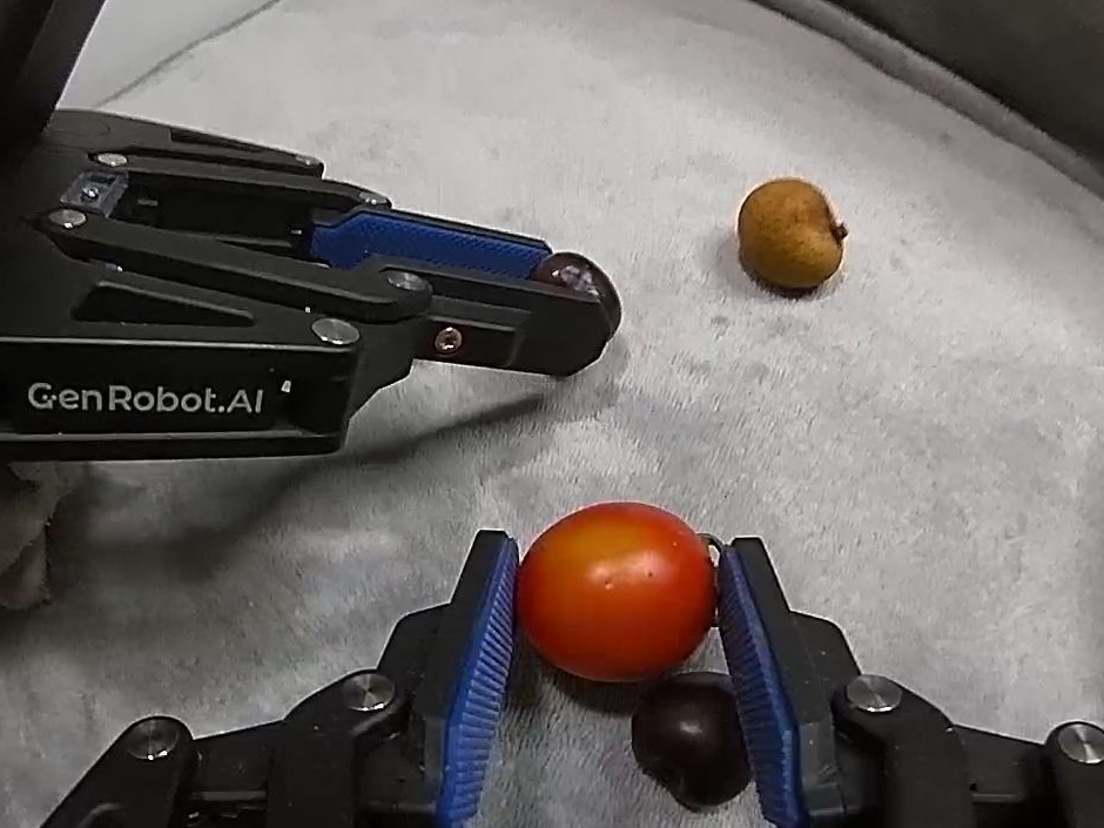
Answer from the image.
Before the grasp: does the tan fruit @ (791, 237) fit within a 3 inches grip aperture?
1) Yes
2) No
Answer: 1
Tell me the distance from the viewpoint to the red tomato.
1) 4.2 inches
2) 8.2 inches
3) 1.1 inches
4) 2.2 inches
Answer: 1
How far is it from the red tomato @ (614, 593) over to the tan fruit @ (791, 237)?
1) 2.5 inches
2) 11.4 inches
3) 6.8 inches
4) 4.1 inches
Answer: 4
